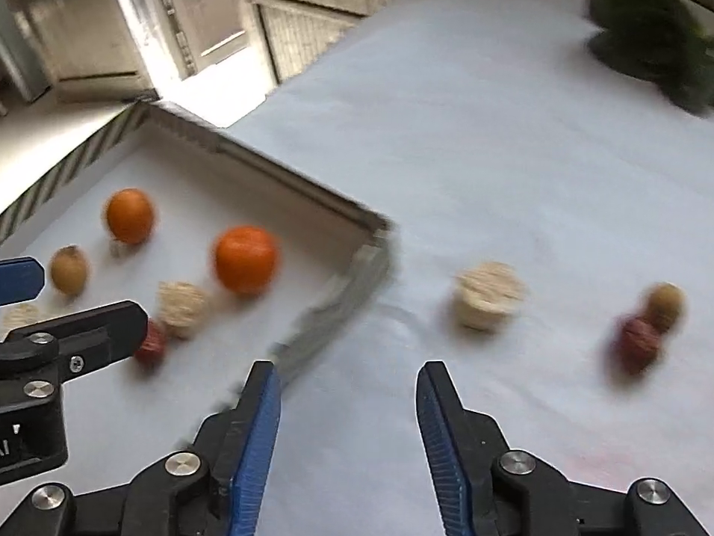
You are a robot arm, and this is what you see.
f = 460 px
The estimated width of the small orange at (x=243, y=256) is 3.0 cm.
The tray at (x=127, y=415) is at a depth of 19.5 cm.
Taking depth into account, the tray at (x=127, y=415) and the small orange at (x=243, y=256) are 9.6 cm apart.
